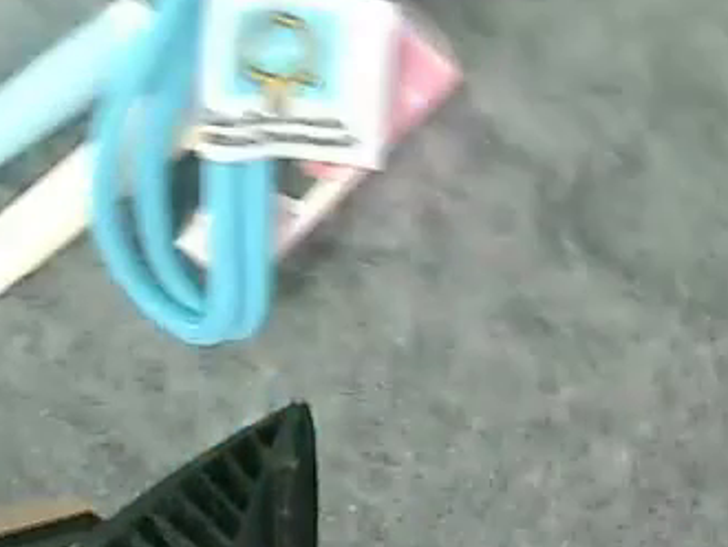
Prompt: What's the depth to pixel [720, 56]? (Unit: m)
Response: 0.181

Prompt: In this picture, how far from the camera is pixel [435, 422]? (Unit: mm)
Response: 221

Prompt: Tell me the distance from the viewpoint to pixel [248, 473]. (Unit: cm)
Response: 12.3

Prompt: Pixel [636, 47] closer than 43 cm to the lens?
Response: Yes

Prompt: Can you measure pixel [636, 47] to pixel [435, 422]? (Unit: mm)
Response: 90

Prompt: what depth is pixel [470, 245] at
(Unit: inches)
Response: 7.9

